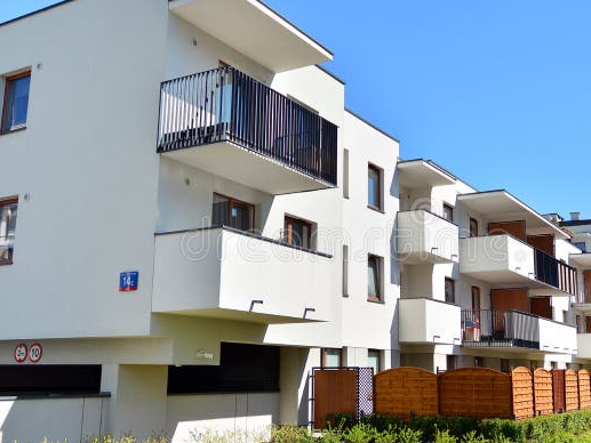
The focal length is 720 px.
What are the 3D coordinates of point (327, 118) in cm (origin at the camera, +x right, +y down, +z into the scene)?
(87, -279, 1955)

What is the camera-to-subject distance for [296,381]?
18484 mm

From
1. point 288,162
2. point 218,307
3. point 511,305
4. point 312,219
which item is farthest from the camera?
point 511,305

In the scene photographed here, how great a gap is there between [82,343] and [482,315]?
1818 centimetres

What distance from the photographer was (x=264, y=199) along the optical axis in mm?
17008

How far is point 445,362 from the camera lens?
25.2 m

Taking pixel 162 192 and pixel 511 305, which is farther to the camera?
pixel 511 305

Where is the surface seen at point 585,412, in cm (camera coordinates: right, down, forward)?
(783, 518, 1899)

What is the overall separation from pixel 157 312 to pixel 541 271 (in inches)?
844

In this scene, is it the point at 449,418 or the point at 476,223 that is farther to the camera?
the point at 476,223

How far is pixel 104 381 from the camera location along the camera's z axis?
14100 mm

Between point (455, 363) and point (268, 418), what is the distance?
1074 cm

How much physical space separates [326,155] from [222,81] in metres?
3.56

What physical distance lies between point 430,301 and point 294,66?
9.71m

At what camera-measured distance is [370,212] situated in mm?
22668

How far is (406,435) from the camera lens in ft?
53.4

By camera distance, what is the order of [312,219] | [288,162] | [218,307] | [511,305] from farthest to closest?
1. [511,305]
2. [312,219]
3. [288,162]
4. [218,307]

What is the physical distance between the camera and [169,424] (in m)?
14.9

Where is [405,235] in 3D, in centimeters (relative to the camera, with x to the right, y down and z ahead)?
(365, 47, 2389)

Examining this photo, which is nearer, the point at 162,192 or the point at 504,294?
the point at 162,192

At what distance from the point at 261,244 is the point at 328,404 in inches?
246

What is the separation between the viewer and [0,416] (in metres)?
12.5

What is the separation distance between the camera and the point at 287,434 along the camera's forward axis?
16518 mm
